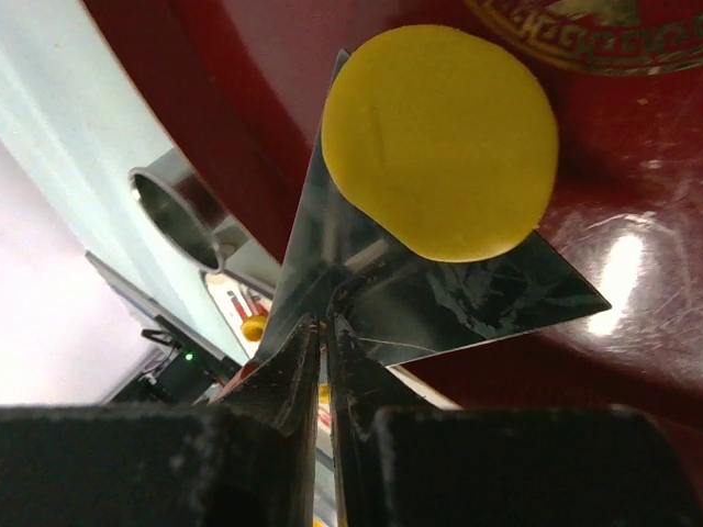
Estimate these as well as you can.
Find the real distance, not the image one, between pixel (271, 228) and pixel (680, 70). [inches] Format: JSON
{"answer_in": 5.5}
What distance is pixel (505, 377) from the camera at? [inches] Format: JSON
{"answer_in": 6.6}
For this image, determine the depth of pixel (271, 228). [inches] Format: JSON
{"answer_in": 7.5}
